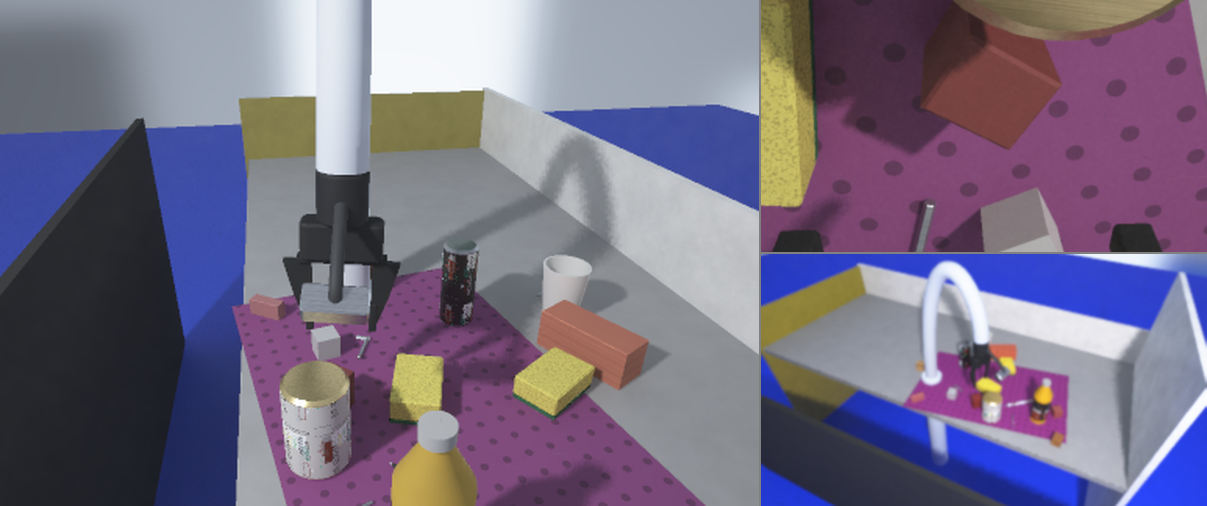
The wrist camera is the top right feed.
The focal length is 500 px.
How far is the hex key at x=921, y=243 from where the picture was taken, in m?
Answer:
0.28 metres.
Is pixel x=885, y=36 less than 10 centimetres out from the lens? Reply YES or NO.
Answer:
NO.
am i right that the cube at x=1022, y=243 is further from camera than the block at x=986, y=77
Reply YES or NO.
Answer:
YES.
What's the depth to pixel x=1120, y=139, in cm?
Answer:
26 centimetres.
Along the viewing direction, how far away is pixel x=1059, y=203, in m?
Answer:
0.28 metres.
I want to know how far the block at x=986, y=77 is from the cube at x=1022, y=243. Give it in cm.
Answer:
11 centimetres.
